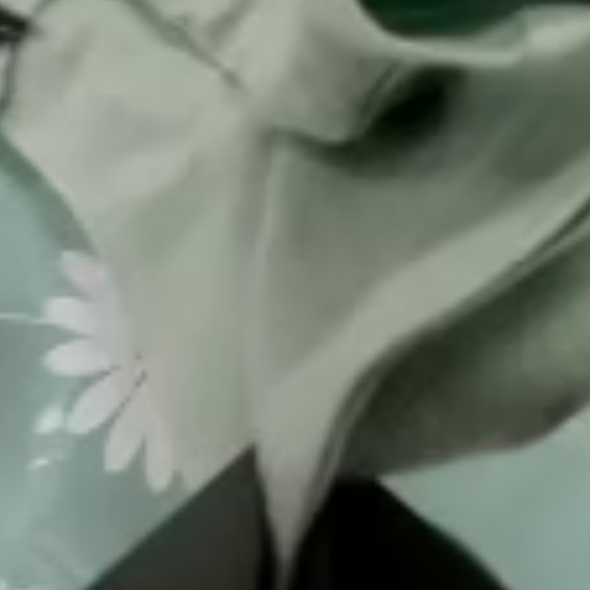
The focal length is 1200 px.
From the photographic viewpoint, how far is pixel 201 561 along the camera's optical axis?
0.477 feet

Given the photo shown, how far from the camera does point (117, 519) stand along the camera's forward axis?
18.87 inches

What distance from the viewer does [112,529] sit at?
480 mm

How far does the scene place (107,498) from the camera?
0.481m

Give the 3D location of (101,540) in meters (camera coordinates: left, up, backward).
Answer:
(0.077, -0.098, -0.482)

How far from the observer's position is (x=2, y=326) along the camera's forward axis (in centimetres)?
50.0

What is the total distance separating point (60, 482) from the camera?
489 mm

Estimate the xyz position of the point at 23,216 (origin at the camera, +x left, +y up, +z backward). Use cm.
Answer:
(11.3, 3.3, -49.7)

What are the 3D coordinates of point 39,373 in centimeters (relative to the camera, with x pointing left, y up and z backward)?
(10.5, -3.2, -49.3)

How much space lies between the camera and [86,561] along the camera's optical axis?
484 mm

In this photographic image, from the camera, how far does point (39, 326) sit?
19.42 inches

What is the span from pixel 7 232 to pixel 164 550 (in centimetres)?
37.0

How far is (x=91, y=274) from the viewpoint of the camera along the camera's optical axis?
0.484m
